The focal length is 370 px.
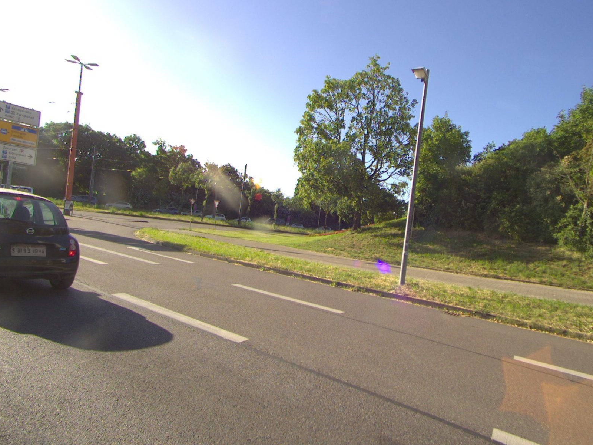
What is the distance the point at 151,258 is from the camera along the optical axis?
39.0ft

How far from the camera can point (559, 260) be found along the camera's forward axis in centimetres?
1552

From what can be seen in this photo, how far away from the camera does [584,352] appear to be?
6.44 m

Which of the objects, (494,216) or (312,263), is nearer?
(312,263)

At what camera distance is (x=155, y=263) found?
36.5ft

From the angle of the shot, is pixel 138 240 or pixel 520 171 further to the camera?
pixel 520 171

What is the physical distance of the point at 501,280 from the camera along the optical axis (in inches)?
564

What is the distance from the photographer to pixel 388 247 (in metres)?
20.4

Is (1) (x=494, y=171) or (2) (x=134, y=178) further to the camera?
(2) (x=134, y=178)

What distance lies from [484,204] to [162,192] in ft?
214

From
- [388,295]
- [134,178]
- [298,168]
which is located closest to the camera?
[388,295]

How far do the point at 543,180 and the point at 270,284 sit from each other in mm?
15875

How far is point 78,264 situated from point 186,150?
79191mm

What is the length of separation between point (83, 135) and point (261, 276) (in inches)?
2866

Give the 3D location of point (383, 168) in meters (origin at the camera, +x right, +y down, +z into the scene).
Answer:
(6.42, -3.82, 26.85)

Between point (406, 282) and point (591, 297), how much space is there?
6.05 m

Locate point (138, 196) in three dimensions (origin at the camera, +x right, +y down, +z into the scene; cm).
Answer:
(-3103, -489, 7272)

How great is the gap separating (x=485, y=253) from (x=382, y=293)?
991 cm

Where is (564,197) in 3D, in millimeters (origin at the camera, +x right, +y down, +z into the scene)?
(13094, -1164, 17560)

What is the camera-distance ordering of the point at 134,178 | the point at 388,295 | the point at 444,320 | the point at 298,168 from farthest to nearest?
the point at 134,178 → the point at 298,168 → the point at 388,295 → the point at 444,320

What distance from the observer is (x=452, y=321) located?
7.78 meters

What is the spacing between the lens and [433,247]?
19317mm

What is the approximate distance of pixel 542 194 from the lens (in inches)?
702
